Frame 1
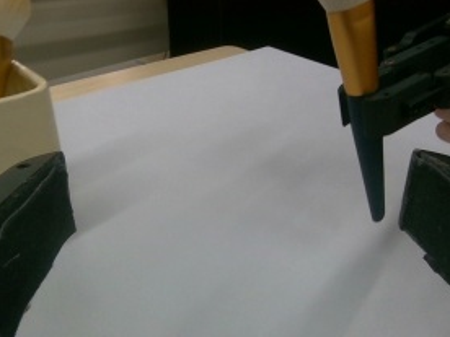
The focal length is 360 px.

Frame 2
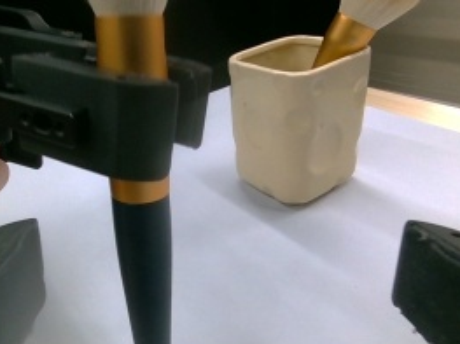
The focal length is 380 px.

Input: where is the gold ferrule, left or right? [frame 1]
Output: right
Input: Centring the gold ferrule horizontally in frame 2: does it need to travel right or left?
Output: left
